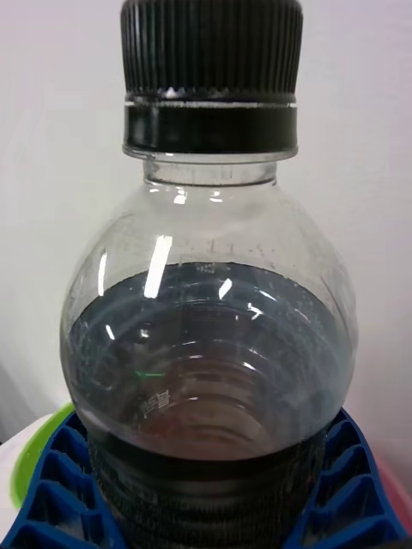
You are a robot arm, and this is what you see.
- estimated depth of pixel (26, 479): 29 centimetres
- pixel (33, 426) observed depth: 73 centimetres
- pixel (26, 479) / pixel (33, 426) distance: 51 centimetres
